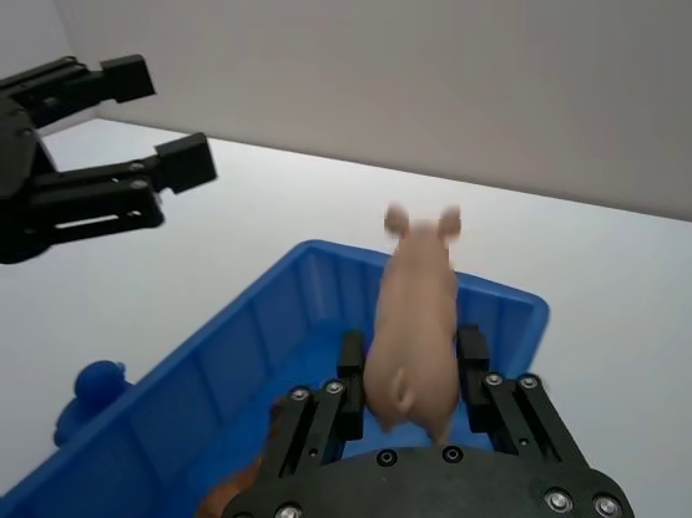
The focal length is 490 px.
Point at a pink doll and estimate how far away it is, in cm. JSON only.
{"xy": [418, 304], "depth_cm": 16.3}
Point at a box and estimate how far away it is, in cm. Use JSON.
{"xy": [374, 263], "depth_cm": 32.9}
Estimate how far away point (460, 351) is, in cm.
15.4
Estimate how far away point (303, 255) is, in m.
0.35
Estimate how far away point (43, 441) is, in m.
0.31
